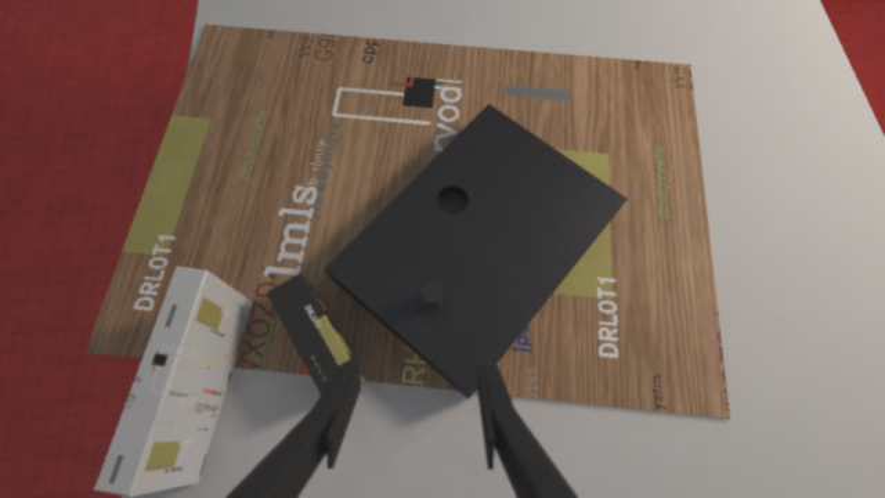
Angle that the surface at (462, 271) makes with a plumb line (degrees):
90 degrees
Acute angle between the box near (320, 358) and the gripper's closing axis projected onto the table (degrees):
57 degrees
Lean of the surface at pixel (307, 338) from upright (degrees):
90 degrees
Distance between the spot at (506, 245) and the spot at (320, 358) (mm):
142 millimetres
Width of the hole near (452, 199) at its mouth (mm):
23 millimetres
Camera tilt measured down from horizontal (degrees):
69 degrees
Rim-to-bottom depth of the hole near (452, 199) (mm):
11 millimetres
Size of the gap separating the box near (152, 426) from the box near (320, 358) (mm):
20 millimetres
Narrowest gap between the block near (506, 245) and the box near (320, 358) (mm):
14 millimetres
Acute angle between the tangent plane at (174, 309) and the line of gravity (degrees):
90 degrees
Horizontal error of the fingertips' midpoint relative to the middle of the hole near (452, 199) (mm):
137 millimetres
